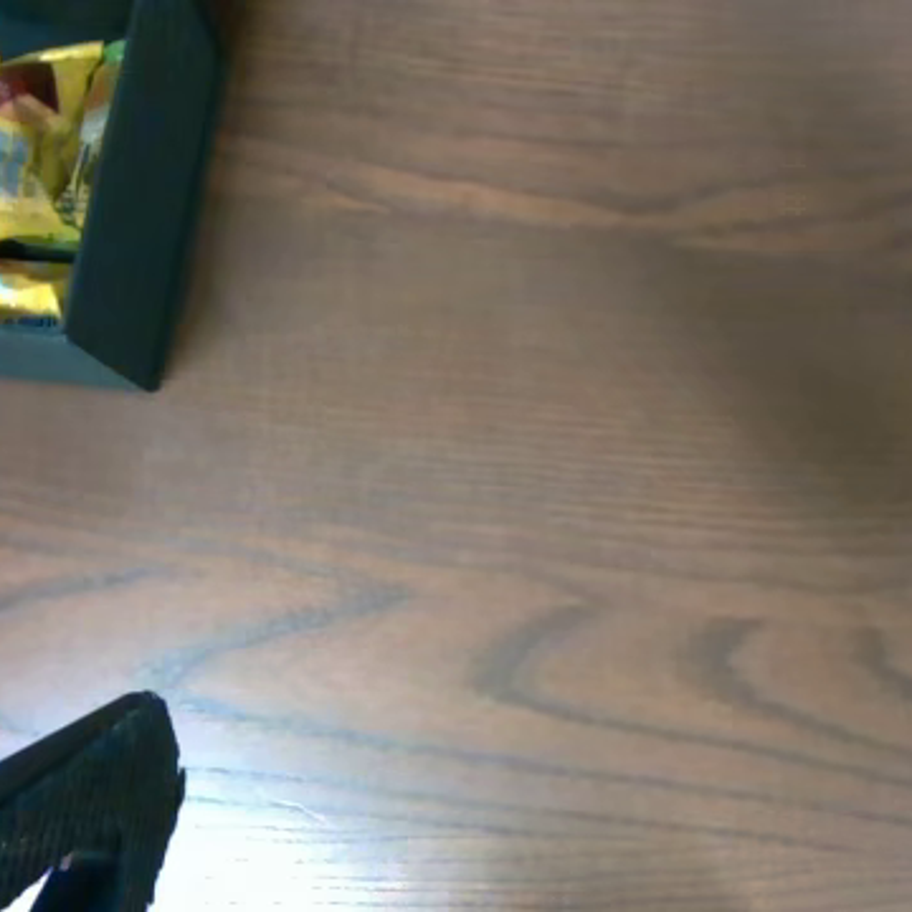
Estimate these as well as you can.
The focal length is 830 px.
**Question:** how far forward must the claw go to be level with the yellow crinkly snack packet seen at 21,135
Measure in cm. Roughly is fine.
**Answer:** 30

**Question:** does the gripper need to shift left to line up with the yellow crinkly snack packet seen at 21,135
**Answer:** yes

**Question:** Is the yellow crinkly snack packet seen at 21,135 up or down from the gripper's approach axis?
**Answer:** up

